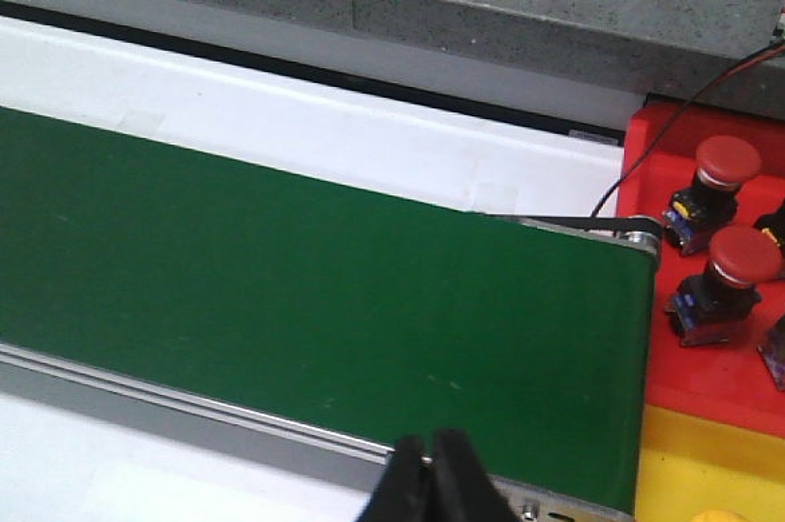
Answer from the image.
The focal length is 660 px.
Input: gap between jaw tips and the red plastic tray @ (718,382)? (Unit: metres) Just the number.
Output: 0.331
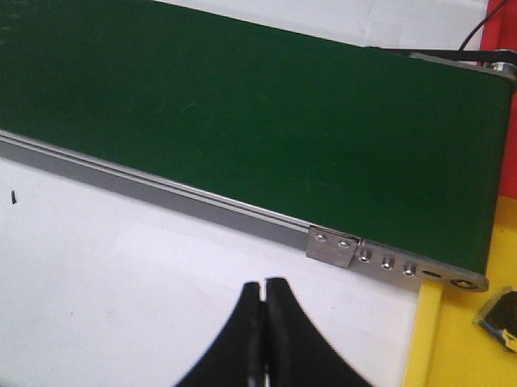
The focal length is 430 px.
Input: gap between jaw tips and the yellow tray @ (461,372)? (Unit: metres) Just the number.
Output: 0.248
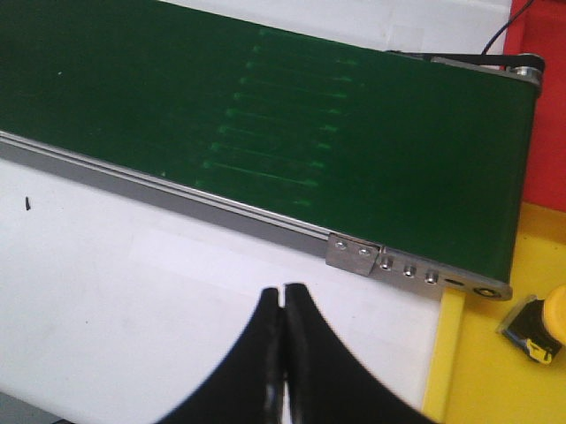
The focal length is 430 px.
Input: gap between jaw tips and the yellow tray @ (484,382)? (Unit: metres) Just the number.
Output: 0.250
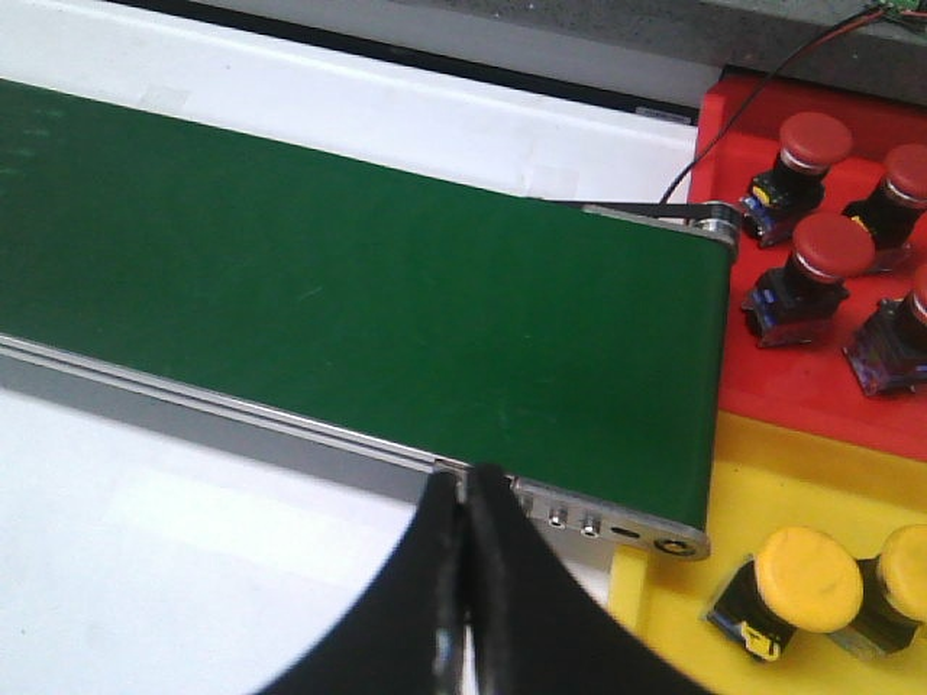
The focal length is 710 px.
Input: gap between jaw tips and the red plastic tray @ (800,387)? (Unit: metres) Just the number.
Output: 0.330
